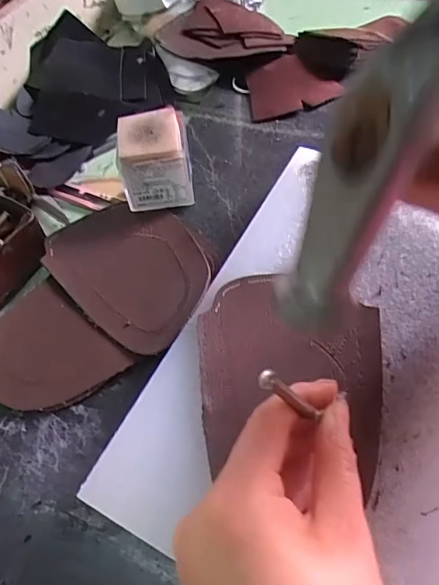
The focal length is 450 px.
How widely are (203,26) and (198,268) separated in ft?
1.105

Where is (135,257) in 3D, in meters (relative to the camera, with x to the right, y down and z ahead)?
(-0.064, -0.027, 0.342)

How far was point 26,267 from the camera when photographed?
0.364 meters

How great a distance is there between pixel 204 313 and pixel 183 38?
37.5cm

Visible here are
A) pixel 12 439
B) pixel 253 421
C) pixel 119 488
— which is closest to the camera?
pixel 253 421

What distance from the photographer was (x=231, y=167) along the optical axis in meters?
0.400

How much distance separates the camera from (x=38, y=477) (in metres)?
0.264

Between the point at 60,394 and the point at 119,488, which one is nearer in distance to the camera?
the point at 119,488

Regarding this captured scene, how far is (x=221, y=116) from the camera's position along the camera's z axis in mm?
442

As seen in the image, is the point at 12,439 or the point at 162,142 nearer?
the point at 12,439

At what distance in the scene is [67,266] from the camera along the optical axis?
0.337 m

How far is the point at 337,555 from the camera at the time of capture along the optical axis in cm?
15.2

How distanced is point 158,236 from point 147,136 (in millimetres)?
76

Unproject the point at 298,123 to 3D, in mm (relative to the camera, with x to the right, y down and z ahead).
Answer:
(75, -162, 429)

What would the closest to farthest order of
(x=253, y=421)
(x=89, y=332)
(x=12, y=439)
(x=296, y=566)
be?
(x=296, y=566) < (x=253, y=421) < (x=12, y=439) < (x=89, y=332)

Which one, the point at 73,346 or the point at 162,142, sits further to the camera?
the point at 162,142

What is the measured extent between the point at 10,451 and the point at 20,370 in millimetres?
51

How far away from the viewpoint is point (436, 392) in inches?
9.73

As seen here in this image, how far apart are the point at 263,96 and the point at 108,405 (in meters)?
0.327

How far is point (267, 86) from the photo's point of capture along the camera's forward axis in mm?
444

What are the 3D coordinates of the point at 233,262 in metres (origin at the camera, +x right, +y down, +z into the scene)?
(0.010, -0.020, 0.303)

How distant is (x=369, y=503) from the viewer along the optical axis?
0.218m

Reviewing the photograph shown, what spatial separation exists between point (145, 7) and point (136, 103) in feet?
0.571
